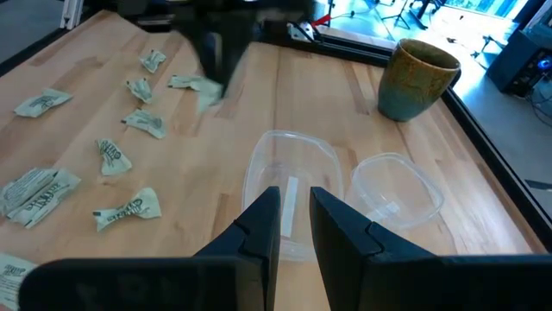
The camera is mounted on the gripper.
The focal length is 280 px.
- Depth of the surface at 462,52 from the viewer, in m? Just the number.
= 3.43
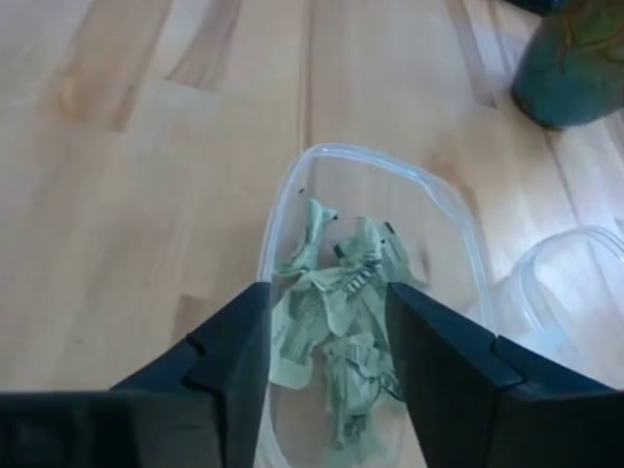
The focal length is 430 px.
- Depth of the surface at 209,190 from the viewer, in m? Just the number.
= 0.22
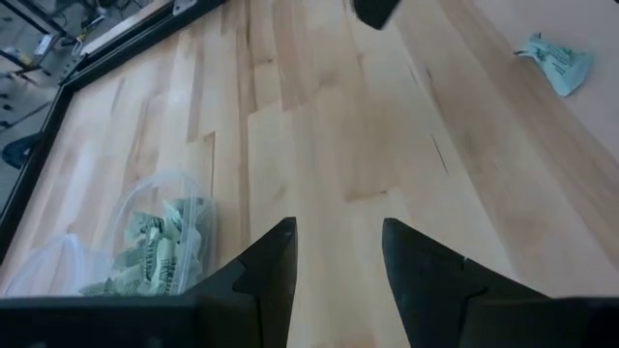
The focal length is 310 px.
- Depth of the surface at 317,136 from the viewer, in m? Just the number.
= 0.29
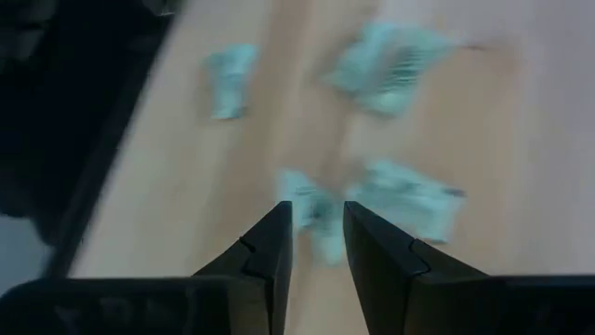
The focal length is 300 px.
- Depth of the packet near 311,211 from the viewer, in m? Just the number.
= 0.17
